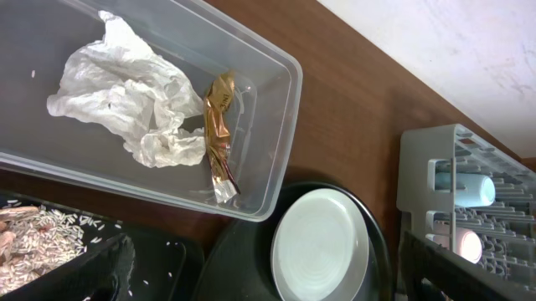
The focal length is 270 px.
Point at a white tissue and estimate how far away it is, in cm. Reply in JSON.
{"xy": [121, 84], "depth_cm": 26.4}
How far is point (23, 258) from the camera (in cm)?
24.2
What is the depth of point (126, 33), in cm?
29.4
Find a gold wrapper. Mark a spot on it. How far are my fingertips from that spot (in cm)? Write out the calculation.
Where the fingertips would meet: at (265, 247), depth ≈ 9.5 cm
Gold wrapper: at (219, 99), depth ≈ 32.8 cm
Forward = object depth − fingertip depth = 32.8 − 9.5 = 23.3 cm
Right of the fingertips ≈ -5.9 cm
Down from the fingertips ≈ -9.7 cm
Total distance = √(forward² + right² + down²) = √(23.3² + (-5.9)² + (-9.7)²) = 25.9 cm
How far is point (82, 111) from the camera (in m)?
0.257
